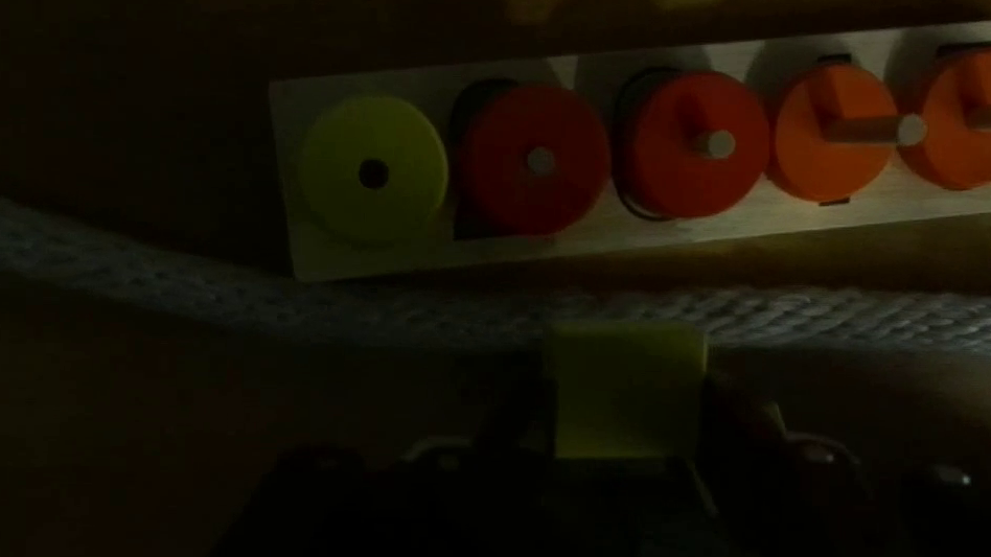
Input: Jaw opening for the block at x=629, y=392? Reply in plain English.
Output: Approximately 30 millimetres.
Input: Is it the peg board at x=320, y=256 or the block at x=629, y=392 that's farther from the camera? Reply in plain English.
Output: It's the peg board.
